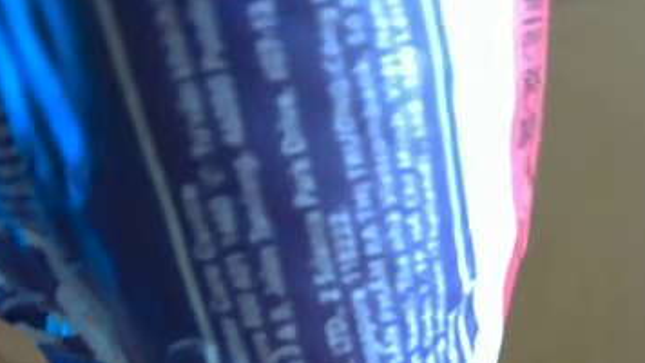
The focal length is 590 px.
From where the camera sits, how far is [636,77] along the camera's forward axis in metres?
0.23

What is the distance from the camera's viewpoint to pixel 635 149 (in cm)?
25.5

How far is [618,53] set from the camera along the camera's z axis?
22.5cm

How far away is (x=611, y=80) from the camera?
0.23 m

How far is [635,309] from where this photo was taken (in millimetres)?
324

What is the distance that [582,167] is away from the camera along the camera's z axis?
262 mm

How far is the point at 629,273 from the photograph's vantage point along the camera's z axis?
1.004ft

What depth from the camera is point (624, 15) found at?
215 millimetres
